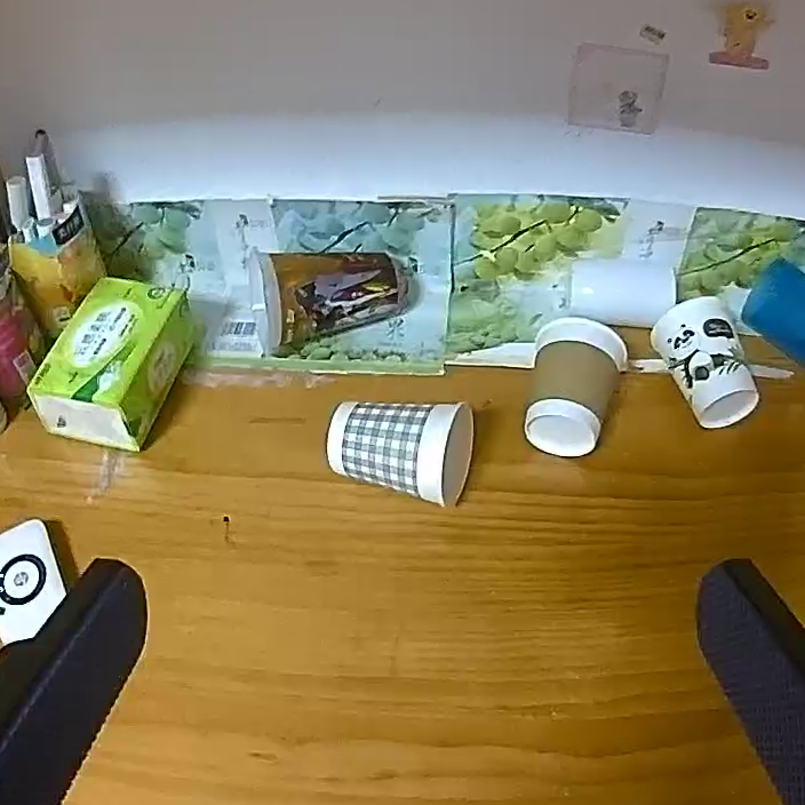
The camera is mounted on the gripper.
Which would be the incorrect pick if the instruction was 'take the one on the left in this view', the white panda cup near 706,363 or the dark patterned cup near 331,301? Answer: the white panda cup
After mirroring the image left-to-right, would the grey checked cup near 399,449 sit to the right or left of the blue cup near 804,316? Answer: right
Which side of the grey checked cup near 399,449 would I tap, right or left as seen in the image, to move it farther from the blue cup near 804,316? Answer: right
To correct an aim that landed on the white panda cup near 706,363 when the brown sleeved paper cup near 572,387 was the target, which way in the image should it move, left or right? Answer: left
